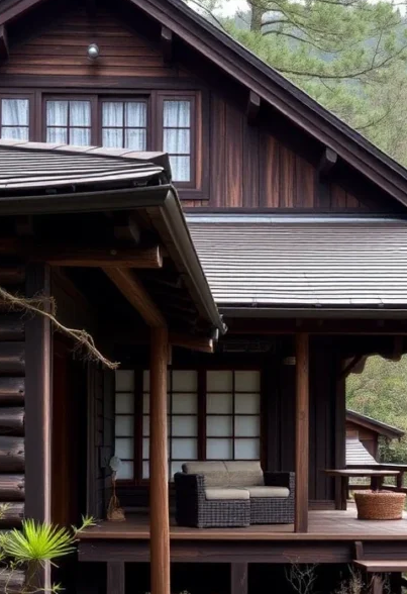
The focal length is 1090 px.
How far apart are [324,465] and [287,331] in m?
3.18

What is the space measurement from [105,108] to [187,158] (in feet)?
3.78

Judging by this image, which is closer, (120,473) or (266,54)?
(120,473)

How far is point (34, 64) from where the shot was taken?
13389 millimetres

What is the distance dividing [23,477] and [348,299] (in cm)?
470

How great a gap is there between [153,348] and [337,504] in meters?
5.61

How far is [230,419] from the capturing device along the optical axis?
509 inches

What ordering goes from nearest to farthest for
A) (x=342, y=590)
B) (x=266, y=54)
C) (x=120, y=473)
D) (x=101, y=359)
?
(x=101, y=359), (x=342, y=590), (x=120, y=473), (x=266, y=54)

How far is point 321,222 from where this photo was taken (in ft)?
43.6

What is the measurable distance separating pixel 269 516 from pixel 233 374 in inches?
88.8

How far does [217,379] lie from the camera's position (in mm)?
12969

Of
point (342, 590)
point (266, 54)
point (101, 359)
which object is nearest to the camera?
point (101, 359)

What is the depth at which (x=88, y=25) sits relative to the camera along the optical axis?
13469mm

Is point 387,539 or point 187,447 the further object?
point 187,447

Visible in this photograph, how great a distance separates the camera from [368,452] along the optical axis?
21.6 meters

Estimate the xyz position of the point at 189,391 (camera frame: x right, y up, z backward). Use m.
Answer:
(-0.17, -1.12, -12.93)

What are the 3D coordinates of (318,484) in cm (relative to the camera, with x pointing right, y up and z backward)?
(144, -235, -1353)

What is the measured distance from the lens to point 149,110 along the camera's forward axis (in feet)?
43.8

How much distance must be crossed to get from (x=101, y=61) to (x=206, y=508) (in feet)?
18.9

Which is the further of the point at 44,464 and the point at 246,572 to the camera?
the point at 246,572

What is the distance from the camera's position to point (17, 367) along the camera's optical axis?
6887mm

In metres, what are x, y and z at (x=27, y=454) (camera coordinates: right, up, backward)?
(-1.10, -0.98, -6.83)

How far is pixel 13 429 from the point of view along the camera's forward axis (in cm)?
687
